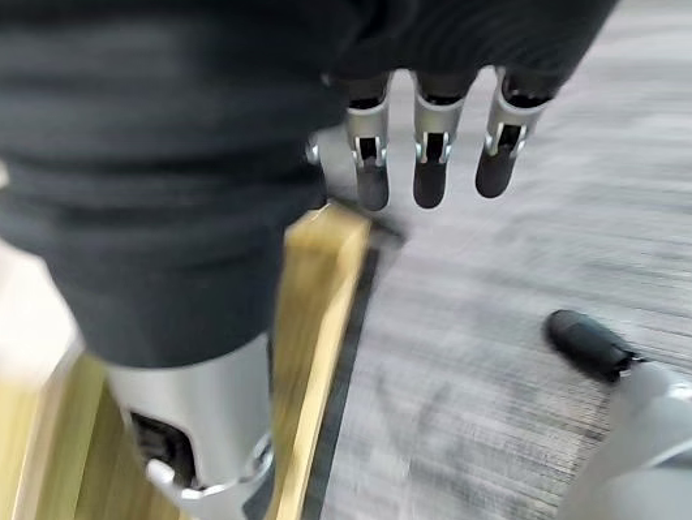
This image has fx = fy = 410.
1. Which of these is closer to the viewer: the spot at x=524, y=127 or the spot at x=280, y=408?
the spot at x=524, y=127
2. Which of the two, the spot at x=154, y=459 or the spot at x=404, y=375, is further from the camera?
the spot at x=404, y=375
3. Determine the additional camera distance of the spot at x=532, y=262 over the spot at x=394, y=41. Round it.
53 cm
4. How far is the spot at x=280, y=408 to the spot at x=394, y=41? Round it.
61 cm
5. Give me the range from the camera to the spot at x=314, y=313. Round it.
62 cm
